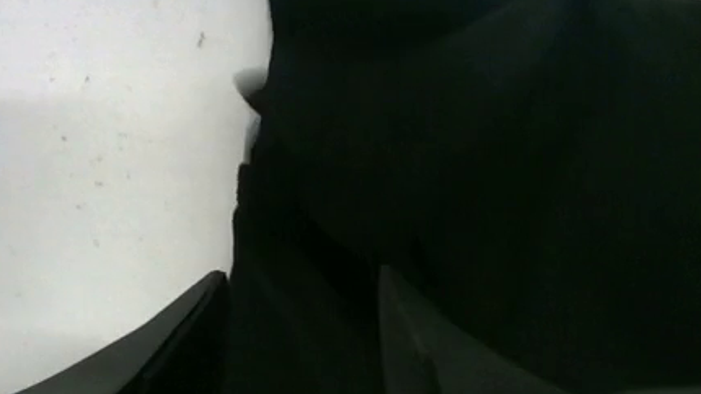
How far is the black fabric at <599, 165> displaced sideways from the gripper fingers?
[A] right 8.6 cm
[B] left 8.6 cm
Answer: [A]
